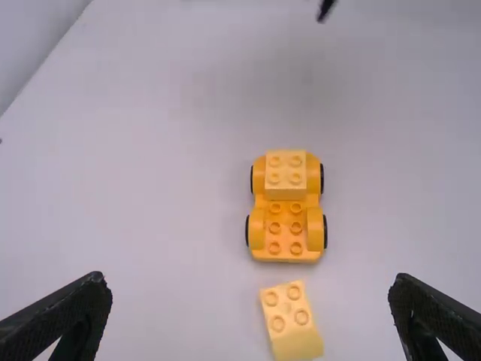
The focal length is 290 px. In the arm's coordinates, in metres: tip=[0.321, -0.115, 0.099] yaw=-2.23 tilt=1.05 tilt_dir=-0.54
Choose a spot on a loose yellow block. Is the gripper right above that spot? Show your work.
Loose yellow block: at (291, 320)
Going straight down, the gripper lands at: (287, 332)
Error right in the picture ~ 0.003 m
Error up in the picture ~ 0.007 m
Picture right, in the arm's axes = (cos(yaw), sin(yaw)) = (cos(-2.23), sin(-2.23)) = (-0.612, -0.790)
Picture up, in the arm's axes = (-sin(yaw), cos(yaw)) = (0.790, -0.612)
Move = error right * picture right + error up * picture up = 0.003 * (-0.612, -0.790) + 0.007 * (0.790, -0.612) = (0.004, -0.007) m
Goal = tip + move = (0.321, -0.115) + (0.004, -0.007) = (0.325, -0.122) m
Distance to move = sqrt(0.004**2 + (-0.007)**2) = 0.008 m
Lined up (within 0.02 m)? 0.008 < 0.02, so yes
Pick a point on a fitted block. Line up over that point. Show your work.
Fitted block: at (285, 174)
Going straight down, the gripper lands at: (287, 332)
Error right in the picture ~ 0.009 m
Error up in the picture ~ 0.107 m
Picture right, in the arm's axes = (cos(yaw), sin(yaw)) = (cos(-2.23), sin(-2.23)) = (-0.612, -0.790)
Picture up, in the arm's axes = (-sin(yaw), cos(yaw)) = (0.790, -0.612)
Move = error right * picture right + error up * picture up = 0.009 * (-0.612, -0.790) + 0.107 * (0.790, -0.612) = (0.079, -0.073) m
Goal = tip + move = (0.321, -0.115) + (0.079, -0.073) = (0.400, -0.188) m
Distance to move = sqrt(0.079**2 + (-0.073)**2) = 0.108 m
Lined up before the move (within 0.02 m)? 0.108 >= 0.02, so no
